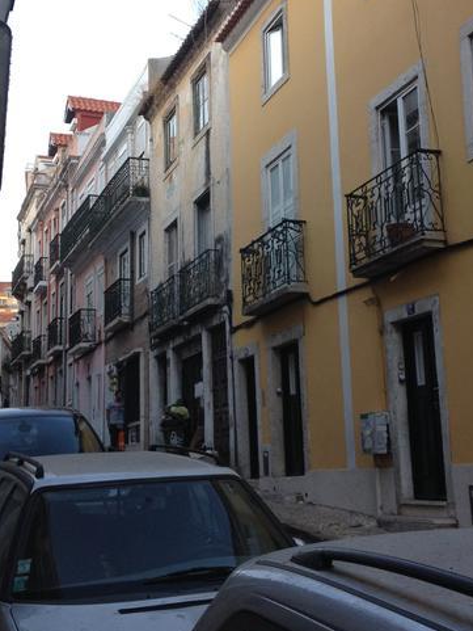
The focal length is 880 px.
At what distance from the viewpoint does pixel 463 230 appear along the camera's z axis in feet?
34.4

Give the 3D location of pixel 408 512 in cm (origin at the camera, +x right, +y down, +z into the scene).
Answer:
(221, 252, 1146)

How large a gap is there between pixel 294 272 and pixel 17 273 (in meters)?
35.0

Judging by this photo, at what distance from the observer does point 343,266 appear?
1330 cm

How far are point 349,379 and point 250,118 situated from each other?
20.5ft

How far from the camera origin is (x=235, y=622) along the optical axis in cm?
202

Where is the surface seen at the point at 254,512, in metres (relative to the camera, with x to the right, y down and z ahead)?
(0.10, 1.03, 4.73)

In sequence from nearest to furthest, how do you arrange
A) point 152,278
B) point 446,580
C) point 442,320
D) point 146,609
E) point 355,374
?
point 446,580 → point 146,609 → point 442,320 → point 355,374 → point 152,278

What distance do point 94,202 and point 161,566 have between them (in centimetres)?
2356

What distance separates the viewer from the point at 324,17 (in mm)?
14156

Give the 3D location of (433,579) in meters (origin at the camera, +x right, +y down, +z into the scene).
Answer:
(0.33, 0.44, 1.51)

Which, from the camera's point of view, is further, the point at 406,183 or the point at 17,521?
the point at 406,183

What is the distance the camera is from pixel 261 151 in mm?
16464

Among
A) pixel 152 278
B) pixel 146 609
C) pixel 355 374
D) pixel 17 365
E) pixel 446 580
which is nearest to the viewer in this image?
pixel 446 580

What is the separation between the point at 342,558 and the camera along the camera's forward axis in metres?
1.84

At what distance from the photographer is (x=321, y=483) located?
13.8 meters

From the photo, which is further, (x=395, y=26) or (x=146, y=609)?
(x=395, y=26)

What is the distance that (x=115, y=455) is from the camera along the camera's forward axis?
527 centimetres

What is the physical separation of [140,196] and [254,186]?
7.15 m

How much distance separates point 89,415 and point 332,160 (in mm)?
18464

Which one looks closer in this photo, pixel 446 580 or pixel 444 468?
pixel 446 580

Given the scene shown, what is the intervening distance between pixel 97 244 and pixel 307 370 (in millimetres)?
14765

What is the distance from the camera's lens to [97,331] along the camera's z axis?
28.7 meters
